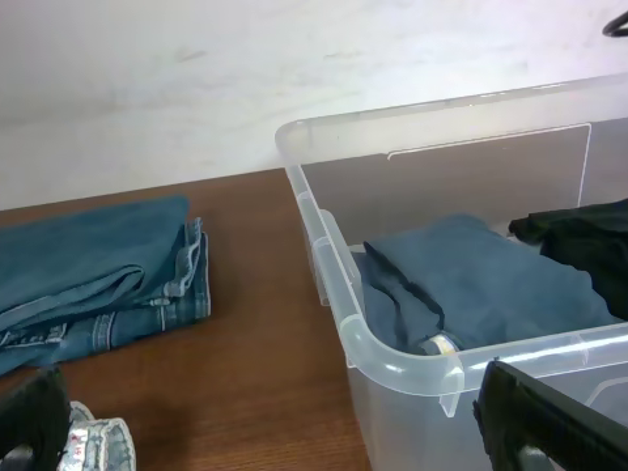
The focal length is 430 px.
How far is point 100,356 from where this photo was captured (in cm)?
33.0

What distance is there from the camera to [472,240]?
35.2cm

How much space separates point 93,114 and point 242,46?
0.22m

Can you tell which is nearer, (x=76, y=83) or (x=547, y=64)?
(x=76, y=83)

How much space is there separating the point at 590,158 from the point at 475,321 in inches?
10.34

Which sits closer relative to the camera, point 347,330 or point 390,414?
point 347,330

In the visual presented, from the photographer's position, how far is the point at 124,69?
1.749 ft

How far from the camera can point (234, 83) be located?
1.855ft

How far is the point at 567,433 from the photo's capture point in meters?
0.07

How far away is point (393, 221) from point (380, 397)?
0.27 meters

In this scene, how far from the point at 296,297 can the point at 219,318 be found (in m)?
0.07

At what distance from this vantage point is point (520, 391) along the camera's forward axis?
0.08 m

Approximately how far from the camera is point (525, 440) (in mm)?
83

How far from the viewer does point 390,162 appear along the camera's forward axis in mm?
395

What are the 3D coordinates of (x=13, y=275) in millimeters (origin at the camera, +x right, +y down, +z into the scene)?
(-284, 38, 375)

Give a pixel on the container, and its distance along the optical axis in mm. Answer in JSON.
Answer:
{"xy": [381, 353], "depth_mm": 154}

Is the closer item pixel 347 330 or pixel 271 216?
pixel 347 330

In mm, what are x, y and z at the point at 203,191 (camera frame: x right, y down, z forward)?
(-156, -62, 586)
